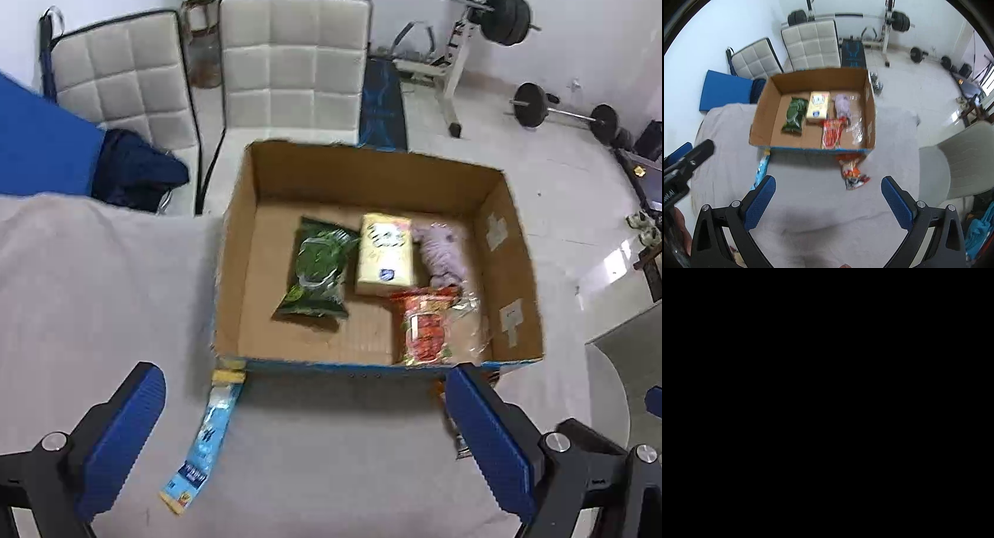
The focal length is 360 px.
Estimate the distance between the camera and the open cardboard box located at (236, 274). 376 millimeters
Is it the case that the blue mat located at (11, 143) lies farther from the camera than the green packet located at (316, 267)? yes
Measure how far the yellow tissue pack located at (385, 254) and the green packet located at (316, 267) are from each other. 81 millimeters
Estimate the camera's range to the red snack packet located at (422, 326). 391 millimeters
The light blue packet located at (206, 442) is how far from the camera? 321 millimeters
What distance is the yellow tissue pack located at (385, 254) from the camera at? 414 millimeters
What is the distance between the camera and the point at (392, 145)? 1373 millimeters
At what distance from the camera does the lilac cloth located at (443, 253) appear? 419 millimeters
